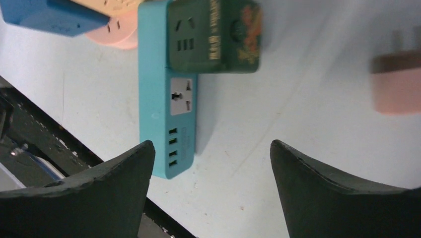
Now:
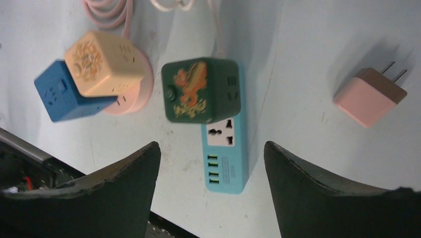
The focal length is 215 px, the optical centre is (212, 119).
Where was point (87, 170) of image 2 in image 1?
[51, 112]
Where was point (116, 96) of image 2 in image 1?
[109, 18]
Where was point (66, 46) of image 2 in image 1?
out of view
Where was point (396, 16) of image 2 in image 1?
out of view
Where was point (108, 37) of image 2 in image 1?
out of view
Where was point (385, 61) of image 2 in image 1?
out of view
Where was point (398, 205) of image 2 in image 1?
on the gripper
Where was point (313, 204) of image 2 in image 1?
on the gripper
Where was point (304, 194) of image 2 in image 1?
on the gripper
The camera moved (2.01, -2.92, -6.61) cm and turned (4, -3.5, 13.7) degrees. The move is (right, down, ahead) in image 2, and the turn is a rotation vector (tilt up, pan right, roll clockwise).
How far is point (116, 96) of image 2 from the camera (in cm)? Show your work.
In image 1: (109, 18)
Lens distortion: small
With the camera's turn undone = (109, 18) rotated by (-4, 3.5, -13.7) degrees = (109, 62)
Disparity in y = 62 - 96 = -34 px
Pixels from centre = 62 - 119 = -57 px
Depth = (focal length · move down - pixels from centre · move ahead) / disparity = (215 · (-2.92) - (-57) · (-6.61)) / (-34) = (-627.8 - 376.77) / (-34) = -1004.57 / (-34) = 29.5 cm
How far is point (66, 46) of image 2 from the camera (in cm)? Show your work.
In image 1: out of view, so can't triangulate
Depth by eye ≈ 34.9 cm
